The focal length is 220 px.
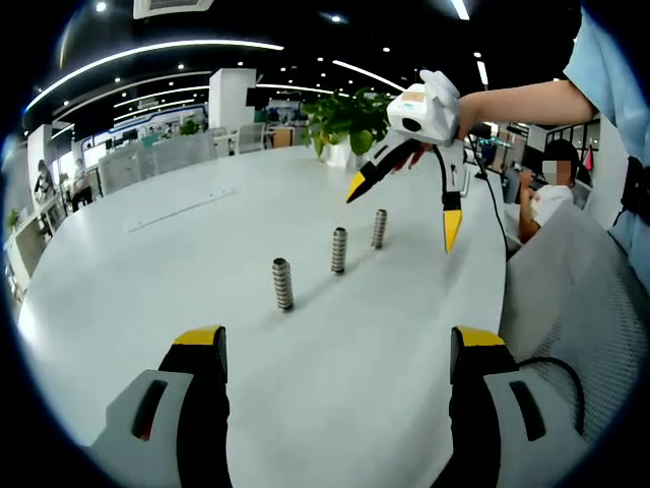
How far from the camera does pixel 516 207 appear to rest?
859 millimetres

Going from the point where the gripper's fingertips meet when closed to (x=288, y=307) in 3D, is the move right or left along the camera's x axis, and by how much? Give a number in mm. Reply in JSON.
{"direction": "left", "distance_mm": 48}

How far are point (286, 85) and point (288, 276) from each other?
6.913 m

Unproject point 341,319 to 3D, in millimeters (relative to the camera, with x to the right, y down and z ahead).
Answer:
(8, 79, 197)

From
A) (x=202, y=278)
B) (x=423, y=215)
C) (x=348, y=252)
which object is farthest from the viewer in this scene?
(x=423, y=215)

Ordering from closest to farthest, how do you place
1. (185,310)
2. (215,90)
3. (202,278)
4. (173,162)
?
1. (185,310)
2. (202,278)
3. (173,162)
4. (215,90)

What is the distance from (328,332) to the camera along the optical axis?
0.183 m

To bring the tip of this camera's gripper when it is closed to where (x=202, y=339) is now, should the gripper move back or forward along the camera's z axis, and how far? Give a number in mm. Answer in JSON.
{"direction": "back", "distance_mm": 34}

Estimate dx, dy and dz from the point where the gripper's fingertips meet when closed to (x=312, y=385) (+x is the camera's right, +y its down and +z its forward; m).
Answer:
(-0.020, 0.055, 0.021)

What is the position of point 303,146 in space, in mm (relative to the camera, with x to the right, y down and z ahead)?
(-191, -569, 1256)

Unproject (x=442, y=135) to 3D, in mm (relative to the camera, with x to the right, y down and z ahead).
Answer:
(118, -110, 193)

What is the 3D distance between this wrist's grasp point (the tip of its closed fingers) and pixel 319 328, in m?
0.077

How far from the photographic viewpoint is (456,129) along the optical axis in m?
0.208

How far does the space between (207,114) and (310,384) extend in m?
6.644

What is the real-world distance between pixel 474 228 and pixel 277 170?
618 millimetres

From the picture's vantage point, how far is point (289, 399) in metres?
0.125

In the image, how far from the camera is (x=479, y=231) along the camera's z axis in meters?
0.379

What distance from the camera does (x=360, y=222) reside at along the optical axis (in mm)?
379

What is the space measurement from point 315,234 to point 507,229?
0.924 metres

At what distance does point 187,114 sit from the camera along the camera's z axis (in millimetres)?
4130

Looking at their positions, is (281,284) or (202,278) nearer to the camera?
(281,284)

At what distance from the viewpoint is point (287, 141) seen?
4.183m

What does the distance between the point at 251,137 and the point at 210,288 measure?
325.1 centimetres

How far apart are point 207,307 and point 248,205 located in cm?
27.4

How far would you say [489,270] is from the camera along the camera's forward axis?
26.4 cm

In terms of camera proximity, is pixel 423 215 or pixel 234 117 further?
pixel 234 117

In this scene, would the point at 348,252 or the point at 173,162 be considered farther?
the point at 173,162
